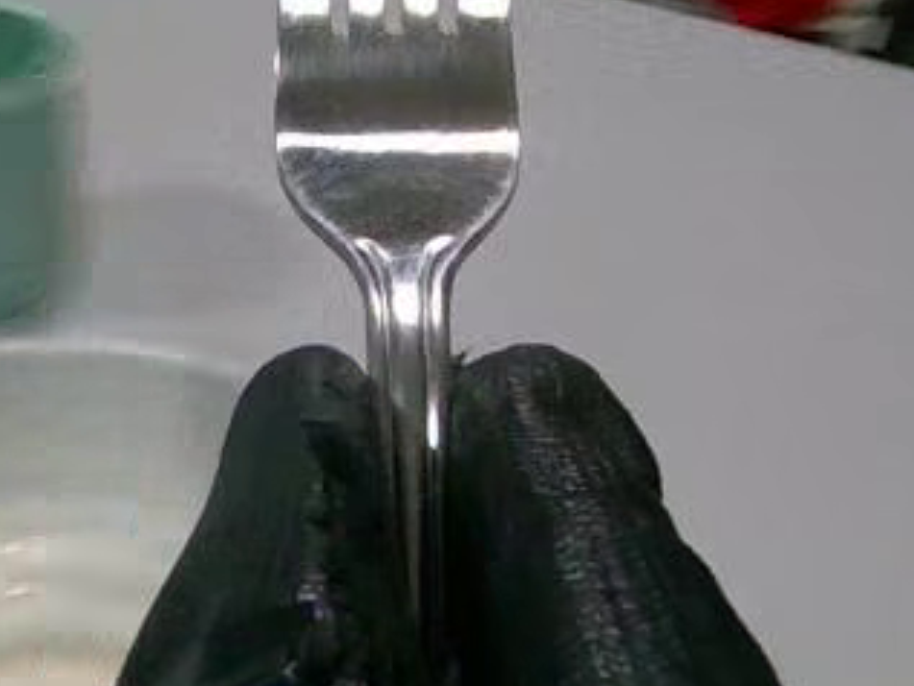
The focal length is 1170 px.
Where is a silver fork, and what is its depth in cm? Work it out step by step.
Pixel: (396, 93)
Edges: (281, 172), (517, 158)
Span in the image = sqrt((517 - 281)**2 + (172 - 158)**2) = 236 px
Real span ~ 2.4 cm
Depth = focal length * real span / span in the image = 1170 * 2.4 / 236 = 11.9 cm
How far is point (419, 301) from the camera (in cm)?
10.7
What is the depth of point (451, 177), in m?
0.116
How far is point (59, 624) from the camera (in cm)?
24.7
